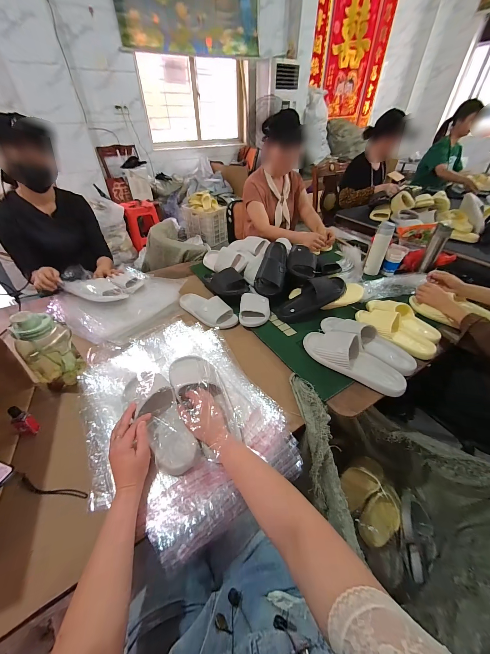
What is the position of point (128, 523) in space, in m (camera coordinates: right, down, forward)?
(-0.190, 0.319, 0.400)

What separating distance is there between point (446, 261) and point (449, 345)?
1.675 ft

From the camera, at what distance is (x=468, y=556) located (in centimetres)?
53.6

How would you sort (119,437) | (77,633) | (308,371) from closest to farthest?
(77,633), (119,437), (308,371)

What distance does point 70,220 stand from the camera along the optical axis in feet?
3.717

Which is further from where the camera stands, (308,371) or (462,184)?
(462,184)

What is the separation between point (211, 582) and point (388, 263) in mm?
1254

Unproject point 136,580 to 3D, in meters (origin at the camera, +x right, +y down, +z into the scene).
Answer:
(-0.223, 0.523, 0.509)

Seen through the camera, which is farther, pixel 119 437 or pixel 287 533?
pixel 119 437

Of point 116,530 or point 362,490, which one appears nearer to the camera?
point 116,530

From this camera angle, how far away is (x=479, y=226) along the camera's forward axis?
1.204 m

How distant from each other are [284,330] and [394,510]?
2.094ft

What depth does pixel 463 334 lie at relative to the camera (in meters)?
0.772

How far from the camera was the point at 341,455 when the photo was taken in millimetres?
901

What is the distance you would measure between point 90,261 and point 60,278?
358mm

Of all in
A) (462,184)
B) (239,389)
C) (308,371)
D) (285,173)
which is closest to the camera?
(239,389)

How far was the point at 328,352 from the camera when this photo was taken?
0.705m

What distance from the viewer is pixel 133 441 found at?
1.548ft

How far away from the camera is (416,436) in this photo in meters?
0.733

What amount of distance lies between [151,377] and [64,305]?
0.588 meters

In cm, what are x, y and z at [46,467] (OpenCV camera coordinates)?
(-41.3, 29.3, 51.3)

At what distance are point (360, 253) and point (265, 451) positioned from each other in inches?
46.14

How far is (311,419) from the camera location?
596mm
